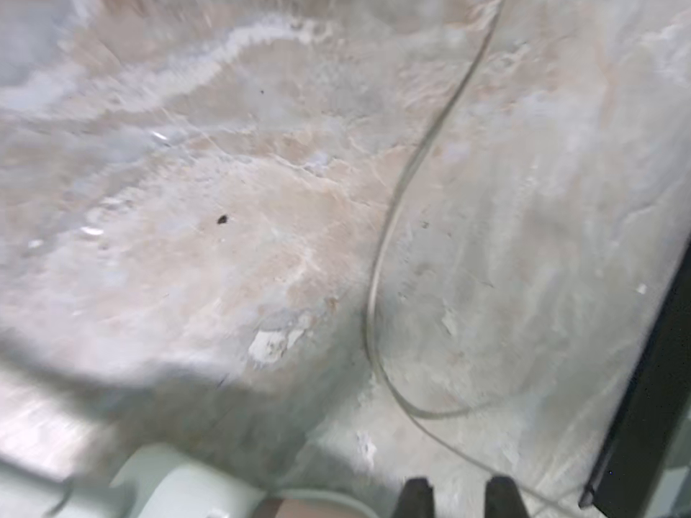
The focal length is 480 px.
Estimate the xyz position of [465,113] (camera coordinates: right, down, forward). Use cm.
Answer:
(5.1, -5.8, 19.6)

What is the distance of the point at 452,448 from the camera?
26.7 centimetres

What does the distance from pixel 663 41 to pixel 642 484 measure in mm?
277

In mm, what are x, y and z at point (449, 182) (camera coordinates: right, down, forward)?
(46, -31, 204)

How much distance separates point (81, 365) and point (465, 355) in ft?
0.52

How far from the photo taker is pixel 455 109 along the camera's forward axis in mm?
193

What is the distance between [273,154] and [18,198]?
0.223 feet

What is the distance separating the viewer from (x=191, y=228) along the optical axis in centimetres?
17.3

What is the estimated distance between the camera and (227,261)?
0.18 meters

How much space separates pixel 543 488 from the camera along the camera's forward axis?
32.2 centimetres

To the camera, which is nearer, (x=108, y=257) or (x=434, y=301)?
(x=108, y=257)

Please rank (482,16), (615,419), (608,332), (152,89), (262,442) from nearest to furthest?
(152,89)
(482,16)
(262,442)
(608,332)
(615,419)

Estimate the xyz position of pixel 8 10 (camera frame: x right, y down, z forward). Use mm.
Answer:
(-80, -58, 138)

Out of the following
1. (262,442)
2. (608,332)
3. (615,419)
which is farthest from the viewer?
(615,419)

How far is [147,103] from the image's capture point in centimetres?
15.5

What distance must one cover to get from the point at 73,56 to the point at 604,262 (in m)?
0.26

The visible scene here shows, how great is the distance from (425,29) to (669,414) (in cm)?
29.5

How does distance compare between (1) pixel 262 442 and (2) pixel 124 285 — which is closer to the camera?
(2) pixel 124 285

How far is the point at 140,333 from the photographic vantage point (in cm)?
18.0

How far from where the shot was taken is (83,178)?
158 mm

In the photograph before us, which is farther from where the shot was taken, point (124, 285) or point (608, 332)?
point (608, 332)

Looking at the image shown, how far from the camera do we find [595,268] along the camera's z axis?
0.27 metres

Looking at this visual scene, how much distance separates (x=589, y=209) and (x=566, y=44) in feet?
0.29
